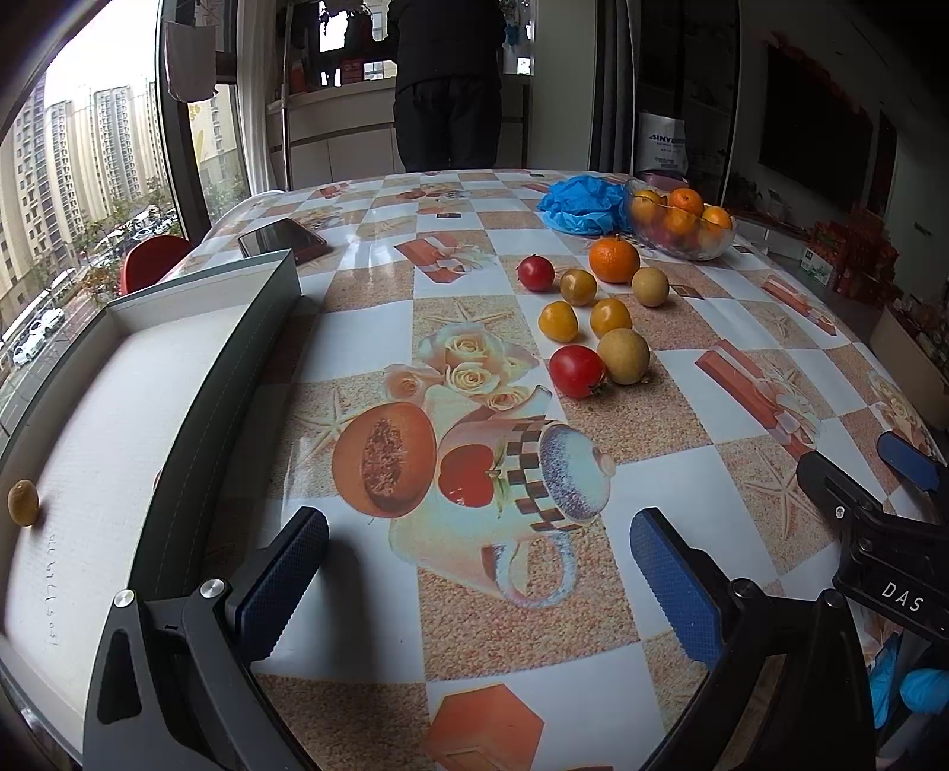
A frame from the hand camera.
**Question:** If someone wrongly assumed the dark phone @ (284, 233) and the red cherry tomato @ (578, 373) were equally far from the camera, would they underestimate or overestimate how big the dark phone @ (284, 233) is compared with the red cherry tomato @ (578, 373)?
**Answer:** underestimate

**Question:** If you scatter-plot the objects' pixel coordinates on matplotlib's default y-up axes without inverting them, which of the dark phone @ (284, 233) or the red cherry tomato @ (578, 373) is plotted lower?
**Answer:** the dark phone

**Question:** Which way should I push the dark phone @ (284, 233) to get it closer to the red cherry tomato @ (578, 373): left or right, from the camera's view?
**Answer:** right

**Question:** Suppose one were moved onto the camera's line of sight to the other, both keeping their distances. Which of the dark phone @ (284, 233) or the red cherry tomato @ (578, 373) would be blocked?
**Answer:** the dark phone

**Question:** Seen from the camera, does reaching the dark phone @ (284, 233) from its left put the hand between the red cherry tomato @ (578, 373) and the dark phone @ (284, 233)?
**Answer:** no

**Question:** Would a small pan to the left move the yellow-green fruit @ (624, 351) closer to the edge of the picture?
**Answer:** yes

